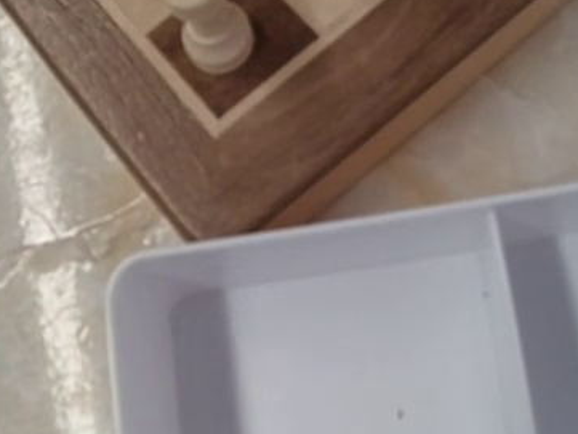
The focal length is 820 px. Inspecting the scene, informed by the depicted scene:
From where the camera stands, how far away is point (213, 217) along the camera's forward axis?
0.180 meters

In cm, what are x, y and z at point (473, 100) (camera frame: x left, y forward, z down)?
(-4.7, 20.2, -2.9)

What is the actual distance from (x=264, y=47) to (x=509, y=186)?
0.068 metres

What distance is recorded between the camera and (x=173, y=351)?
0.644 ft

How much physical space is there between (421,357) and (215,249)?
0.057 metres

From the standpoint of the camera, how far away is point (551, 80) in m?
0.200

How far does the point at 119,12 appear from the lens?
19.6 centimetres

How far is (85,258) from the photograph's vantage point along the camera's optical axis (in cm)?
20.9

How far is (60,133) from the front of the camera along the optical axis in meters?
0.219

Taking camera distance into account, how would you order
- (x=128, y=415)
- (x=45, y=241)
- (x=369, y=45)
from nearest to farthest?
(x=128, y=415) < (x=369, y=45) < (x=45, y=241)

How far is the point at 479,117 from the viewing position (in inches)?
7.91

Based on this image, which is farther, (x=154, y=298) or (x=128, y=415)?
(x=154, y=298)

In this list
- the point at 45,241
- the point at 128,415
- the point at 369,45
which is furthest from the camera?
the point at 45,241

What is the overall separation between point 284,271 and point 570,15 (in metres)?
0.100

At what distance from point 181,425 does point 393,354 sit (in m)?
0.053

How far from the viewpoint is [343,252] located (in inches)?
7.06

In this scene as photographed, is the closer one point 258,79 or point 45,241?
point 258,79

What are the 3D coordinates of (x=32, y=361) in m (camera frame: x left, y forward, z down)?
(0.066, 0.204, 0.037)

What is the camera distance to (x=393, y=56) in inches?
7.18

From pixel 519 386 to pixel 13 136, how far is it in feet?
0.486

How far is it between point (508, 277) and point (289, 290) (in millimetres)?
52

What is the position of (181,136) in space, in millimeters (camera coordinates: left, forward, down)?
(25, 186, -18)
